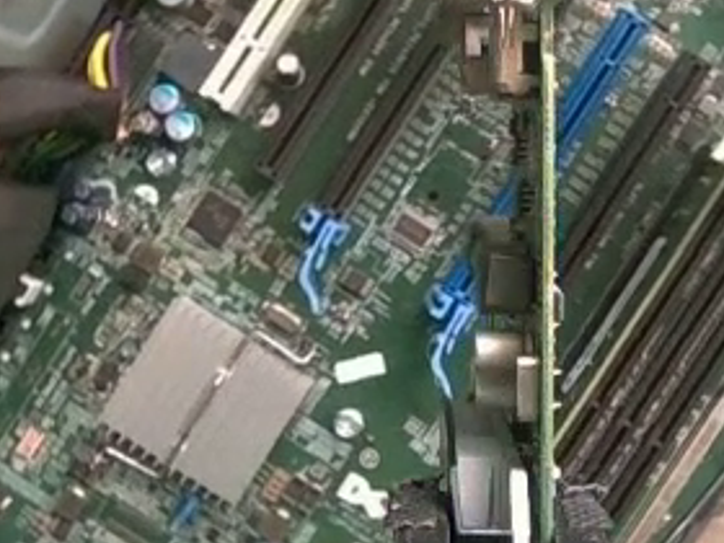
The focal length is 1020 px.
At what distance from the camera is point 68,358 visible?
28.9 centimetres

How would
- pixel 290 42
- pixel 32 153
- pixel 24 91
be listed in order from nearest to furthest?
pixel 24 91
pixel 32 153
pixel 290 42

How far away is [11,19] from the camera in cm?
23.8

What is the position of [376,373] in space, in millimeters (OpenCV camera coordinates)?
(4, 28, 284)

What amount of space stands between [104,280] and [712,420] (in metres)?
0.172

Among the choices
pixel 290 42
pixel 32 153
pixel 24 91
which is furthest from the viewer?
pixel 290 42

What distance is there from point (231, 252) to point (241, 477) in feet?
0.200

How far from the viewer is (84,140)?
0.236 m

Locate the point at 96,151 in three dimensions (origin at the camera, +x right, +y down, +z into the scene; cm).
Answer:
(-7.2, -3.3, 28.5)

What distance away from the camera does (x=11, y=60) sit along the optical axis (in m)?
0.249

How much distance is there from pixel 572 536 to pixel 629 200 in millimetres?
160

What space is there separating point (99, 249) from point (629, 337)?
148mm

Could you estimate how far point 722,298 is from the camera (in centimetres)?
27.5

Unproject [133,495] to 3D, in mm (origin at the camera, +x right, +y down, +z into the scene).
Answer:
(-63, 62, 290)

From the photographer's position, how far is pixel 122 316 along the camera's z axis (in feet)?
0.942

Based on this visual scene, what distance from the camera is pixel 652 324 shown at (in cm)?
27.4

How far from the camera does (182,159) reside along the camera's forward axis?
283 millimetres

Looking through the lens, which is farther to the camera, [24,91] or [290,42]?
[290,42]

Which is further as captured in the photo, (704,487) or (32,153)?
(704,487)

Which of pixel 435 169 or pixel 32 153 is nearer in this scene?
pixel 32 153

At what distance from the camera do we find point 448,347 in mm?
271

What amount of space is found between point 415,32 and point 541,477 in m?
0.165

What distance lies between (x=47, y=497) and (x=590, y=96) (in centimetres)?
18.5
